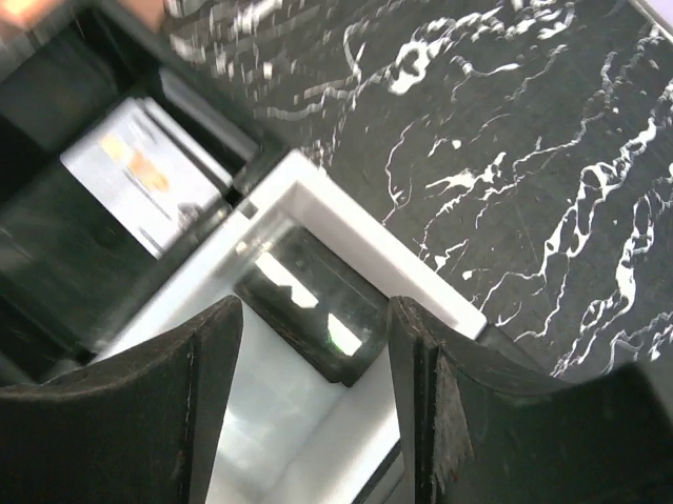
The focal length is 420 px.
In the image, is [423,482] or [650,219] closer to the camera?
[423,482]

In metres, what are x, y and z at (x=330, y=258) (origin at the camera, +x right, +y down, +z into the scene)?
(-0.004, 0.004, 0.255)

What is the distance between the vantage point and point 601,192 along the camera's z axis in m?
0.30

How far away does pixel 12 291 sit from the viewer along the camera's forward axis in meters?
0.23

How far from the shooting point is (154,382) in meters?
0.07

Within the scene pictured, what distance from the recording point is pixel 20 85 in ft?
0.60

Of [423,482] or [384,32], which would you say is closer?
[423,482]

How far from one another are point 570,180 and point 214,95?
0.25 m

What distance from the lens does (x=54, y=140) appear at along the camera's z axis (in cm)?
22.4

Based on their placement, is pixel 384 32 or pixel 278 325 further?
pixel 384 32

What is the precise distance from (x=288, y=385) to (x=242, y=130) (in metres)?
0.15

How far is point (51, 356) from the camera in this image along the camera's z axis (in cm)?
22.9

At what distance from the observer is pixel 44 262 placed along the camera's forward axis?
0.24 m

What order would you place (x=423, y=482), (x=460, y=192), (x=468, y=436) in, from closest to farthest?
(x=468, y=436)
(x=423, y=482)
(x=460, y=192)

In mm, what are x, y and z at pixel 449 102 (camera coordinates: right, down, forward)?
(78, -104, 288)

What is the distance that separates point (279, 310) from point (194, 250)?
0.282 ft

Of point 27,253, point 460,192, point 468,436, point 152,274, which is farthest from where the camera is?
point 460,192

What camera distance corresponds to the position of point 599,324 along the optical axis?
0.29m

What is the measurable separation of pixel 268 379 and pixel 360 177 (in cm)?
14.0

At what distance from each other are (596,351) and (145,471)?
0.30 metres

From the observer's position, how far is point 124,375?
0.07 m

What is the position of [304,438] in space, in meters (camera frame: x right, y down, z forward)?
(-0.019, 0.112, 0.247)

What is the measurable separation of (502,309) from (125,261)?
240mm
